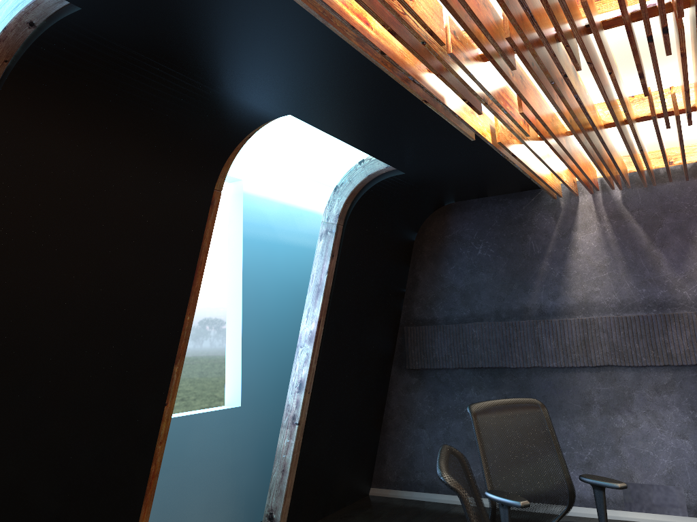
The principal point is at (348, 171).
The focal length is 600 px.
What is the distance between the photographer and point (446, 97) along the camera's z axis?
356 centimetres

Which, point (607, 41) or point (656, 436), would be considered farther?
point (656, 436)

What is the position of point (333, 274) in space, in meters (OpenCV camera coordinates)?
(-0.13, 0.95, 5.49)

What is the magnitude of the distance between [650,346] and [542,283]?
109 centimetres

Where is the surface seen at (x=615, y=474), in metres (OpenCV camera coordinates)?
(2.39, 2.71, 5.35)

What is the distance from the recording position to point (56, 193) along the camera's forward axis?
3114mm

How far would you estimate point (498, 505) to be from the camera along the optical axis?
3.20 metres

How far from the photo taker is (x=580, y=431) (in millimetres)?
5561

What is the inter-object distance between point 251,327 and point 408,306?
1799 mm

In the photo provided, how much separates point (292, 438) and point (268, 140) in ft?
9.06

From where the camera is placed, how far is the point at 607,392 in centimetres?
552

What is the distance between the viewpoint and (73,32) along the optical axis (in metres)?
2.76

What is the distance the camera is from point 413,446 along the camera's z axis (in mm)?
6327

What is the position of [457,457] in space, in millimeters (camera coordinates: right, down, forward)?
(383, 1004, 2090)

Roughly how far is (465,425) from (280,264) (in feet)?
8.40

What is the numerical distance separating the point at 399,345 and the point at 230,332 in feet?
6.30

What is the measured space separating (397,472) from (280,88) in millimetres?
4760

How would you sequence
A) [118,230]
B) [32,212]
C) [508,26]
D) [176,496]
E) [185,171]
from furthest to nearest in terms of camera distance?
[176,496], [185,171], [118,230], [32,212], [508,26]

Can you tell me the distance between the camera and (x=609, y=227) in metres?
5.83

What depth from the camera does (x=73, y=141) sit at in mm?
3163

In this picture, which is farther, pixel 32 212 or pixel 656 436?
pixel 656 436

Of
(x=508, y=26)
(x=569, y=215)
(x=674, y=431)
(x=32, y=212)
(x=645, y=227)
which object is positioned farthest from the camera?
(x=569, y=215)
